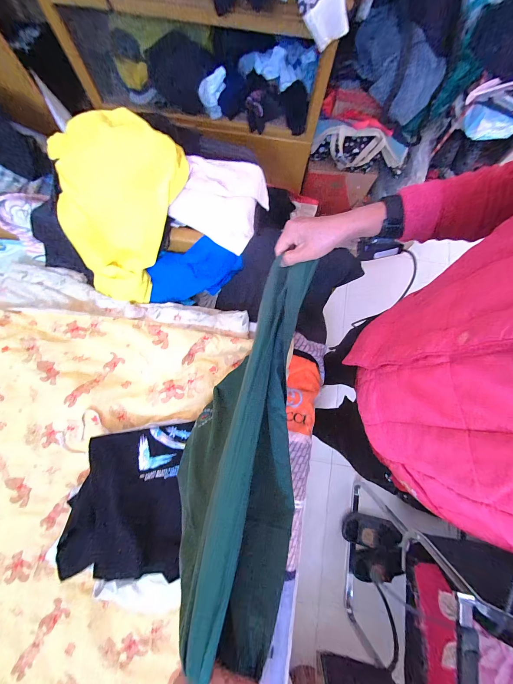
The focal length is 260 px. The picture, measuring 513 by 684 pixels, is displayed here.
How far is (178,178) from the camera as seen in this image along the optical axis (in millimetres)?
631

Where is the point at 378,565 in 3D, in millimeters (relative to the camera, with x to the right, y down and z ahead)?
(526, 966, 1103)

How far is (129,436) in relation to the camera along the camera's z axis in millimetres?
671

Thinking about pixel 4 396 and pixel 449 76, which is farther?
pixel 449 76

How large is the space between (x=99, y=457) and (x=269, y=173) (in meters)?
1.234

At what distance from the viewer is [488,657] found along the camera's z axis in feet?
2.568

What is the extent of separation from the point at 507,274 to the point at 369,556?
1.390 metres

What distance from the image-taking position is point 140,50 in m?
0.888

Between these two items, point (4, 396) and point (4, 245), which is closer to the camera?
point (4, 396)

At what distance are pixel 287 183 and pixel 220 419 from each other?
1.113 meters

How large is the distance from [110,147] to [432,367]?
77.5 cm

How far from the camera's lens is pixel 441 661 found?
0.702 metres

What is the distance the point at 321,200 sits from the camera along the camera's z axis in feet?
4.347

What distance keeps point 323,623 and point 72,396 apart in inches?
53.91

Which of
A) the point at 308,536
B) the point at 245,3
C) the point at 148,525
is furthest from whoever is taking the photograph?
the point at 308,536

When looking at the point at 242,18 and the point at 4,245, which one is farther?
the point at 4,245

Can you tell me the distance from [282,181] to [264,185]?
0.564 m

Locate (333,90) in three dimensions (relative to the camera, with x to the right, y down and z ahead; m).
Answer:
(0.313, -1.029, 1.045)

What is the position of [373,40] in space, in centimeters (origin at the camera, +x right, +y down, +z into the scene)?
(42.3, -108.9, 92.3)

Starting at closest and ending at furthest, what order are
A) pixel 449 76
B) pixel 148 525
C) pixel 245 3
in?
pixel 148 525, pixel 245 3, pixel 449 76

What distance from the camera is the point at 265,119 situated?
1.011 meters

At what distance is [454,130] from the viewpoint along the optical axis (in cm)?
108.0

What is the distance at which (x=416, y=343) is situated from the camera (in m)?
0.267
